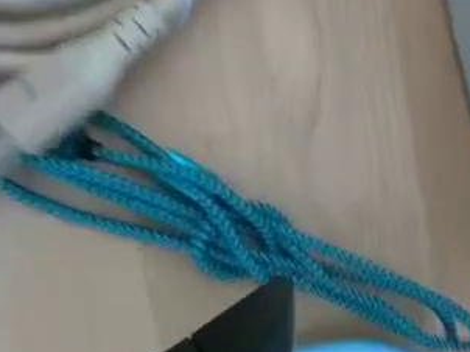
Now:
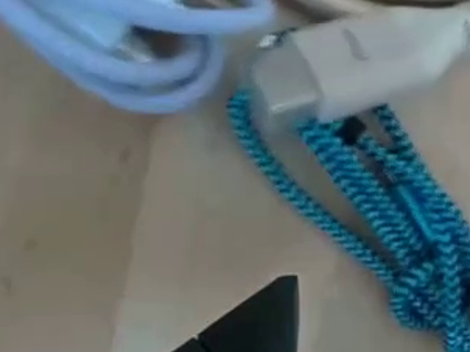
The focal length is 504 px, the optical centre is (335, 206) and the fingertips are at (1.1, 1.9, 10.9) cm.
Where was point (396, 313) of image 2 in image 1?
[204, 269]
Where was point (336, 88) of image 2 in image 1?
[21, 126]
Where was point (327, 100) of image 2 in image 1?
[18, 138]
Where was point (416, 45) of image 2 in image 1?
[73, 71]
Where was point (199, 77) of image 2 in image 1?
out of view
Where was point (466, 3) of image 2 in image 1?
[111, 21]
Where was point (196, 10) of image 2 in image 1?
out of view
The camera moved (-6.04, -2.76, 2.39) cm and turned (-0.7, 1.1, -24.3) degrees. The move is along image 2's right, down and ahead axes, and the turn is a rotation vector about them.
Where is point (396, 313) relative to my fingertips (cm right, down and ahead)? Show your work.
In image 1: (204, 269)
Lens distortion: small
Corrected for the turn = (204, 269) rotated by (0.7, -1.1, 24.3) degrees = (181, 202)
Parallax in x = 181 - 396 = -215 px
Pixels from centre = 181 - 335 = -154 px
Depth = (focal length * move right - pixels from centre * move ahead) / parallax = (504 * (-6.04) - (-154) * 2.39) / (-215) = (-3044.16 - (-368.06)) / (-215) = -2676.1 / (-215) = 12.4 cm
Right of the camera = (x - centre x) * depth / focal length = (396 - 335) * 12.4 / 504 = 1.5 cm
Down from the camera = (y - centre y) * depth / focal length = (313 - 206) * 12.4 / 504 = 2.6 cm
From the fingertips = (right, down, depth) - fingertips = (1.5, 2.6, 12.4) - (1.1, 1.9, 10.9) = (0.4, 0.7, 1.5) cm
If I closed now, would that point be between the fingertips? maybe
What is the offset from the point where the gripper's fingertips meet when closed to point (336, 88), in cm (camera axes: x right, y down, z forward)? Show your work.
In image 1: (21, 126)
Lens distortion: small
Corrected for the turn = (21, 126) rotated by (0.7, -1.1, 24.3) degrees = (70, -7)
Parallax in x = 70 - 336 = -266 px
Pixels from centre = 70 - 335 = -265 px
Depth = (focal length * move right - pixels from centre * move ahead) / parallax = (504 * (-6.04) - (-265) * 2.39) / (-266) = (-3044.16 - (-633.35)) / (-266) = -2410.81 / (-266) = 9.1 cm
Right of the camera = (x - centre x) * depth / focal length = (336 - 335) * 9.1 / 504 = 0.0 cm
Down from the camera = (y - centre y) * depth / focal length = (88 - 206) * 9.1 / 504 = -2.1 cm
From the fingertips = (right, down, depth) - fingertips = (0.0, -2.1, 9.1) - (1.1, 1.9, 10.9) = (-1.1, -4.0, -1.8) cm
If I closed now, would that point be between the fingertips? no
